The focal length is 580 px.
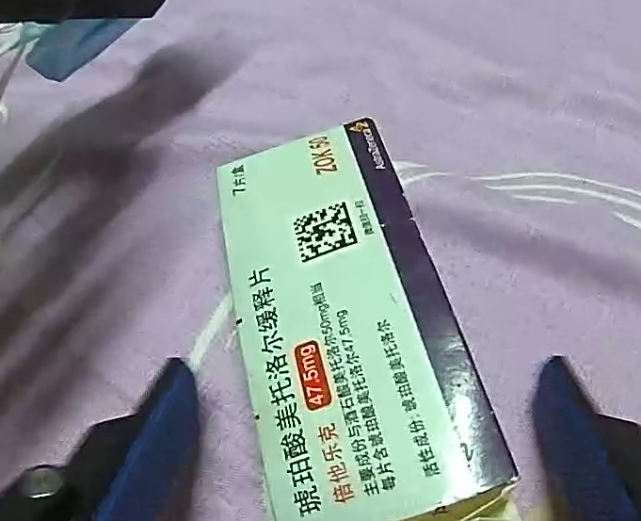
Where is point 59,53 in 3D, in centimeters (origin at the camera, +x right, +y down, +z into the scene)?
(-7.5, -5.7, 14.6)

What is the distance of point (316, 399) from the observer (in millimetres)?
113

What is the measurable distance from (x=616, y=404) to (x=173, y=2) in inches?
9.66

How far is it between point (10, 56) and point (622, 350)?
11.06 inches

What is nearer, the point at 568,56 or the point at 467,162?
the point at 467,162

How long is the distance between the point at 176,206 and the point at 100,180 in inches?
1.32

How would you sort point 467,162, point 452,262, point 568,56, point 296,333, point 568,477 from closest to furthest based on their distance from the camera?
point 568,477, point 296,333, point 452,262, point 467,162, point 568,56

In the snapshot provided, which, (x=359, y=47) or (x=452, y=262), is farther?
(x=359, y=47)

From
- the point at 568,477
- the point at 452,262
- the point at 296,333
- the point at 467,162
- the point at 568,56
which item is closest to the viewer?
the point at 568,477

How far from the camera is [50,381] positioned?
0.140 meters

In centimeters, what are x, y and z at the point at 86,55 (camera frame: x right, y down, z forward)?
(-7.0, -5.8, 15.2)

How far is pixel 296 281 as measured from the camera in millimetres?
134

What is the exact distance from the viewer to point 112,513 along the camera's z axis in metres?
0.077

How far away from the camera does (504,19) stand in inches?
8.37

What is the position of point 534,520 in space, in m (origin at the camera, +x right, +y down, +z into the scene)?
(0.043, 0.055, 0.107)

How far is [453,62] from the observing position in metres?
0.197

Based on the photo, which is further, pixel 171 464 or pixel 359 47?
pixel 359 47

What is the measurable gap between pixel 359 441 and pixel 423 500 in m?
0.017

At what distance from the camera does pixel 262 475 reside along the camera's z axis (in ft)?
0.397

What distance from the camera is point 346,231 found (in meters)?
0.141

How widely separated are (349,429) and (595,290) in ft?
0.246

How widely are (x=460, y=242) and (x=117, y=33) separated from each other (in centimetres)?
11.7

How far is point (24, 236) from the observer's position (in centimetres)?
17.1
